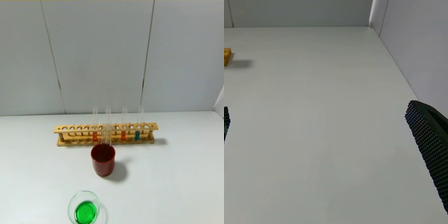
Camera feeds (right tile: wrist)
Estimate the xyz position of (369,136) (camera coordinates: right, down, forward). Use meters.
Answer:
(0.055, 0.042, 0.422)

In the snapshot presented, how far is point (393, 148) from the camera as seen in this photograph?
1.336 feet

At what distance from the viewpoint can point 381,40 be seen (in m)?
0.742

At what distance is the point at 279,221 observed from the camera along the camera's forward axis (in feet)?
0.916

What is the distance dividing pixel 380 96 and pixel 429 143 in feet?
1.361

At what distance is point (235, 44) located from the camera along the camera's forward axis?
651 mm

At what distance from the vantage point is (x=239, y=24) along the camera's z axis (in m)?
0.728

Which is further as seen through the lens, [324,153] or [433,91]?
[433,91]

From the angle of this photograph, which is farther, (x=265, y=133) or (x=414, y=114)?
(x=265, y=133)

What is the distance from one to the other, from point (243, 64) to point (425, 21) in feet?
1.355

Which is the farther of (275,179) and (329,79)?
(329,79)

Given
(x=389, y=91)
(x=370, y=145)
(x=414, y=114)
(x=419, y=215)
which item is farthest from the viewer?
(x=389, y=91)

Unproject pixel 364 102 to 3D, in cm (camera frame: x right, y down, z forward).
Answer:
(5.4, -1.8, 49.6)

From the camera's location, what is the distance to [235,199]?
289 millimetres

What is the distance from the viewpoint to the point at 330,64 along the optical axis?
1.987ft

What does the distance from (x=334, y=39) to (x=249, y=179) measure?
1.749 feet

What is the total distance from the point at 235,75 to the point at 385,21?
44.6 centimetres

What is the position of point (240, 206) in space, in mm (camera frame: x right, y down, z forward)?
(-121, 119, 284)

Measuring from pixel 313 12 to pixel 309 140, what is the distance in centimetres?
51.2

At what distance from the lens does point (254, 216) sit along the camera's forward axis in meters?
0.278

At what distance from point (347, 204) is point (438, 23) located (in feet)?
1.207

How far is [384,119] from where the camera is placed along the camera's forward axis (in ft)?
1.513

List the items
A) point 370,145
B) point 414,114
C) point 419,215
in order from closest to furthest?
1. point 414,114
2. point 419,215
3. point 370,145
